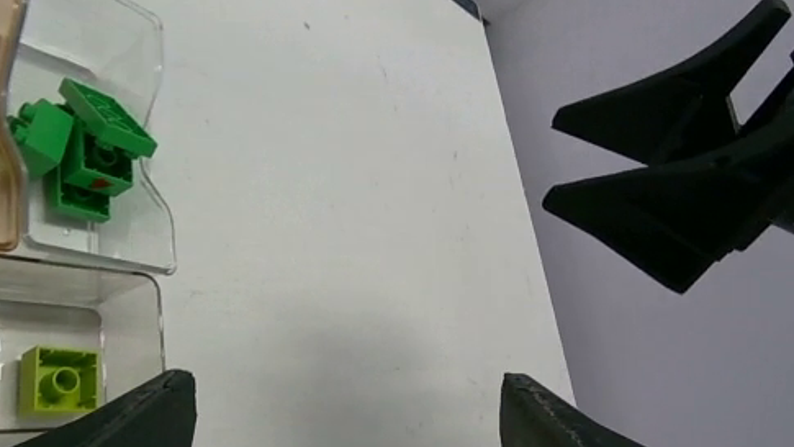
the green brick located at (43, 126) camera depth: 32.9 cm
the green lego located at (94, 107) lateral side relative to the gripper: left
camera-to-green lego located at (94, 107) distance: 33.4 cm
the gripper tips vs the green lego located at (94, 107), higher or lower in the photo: lower
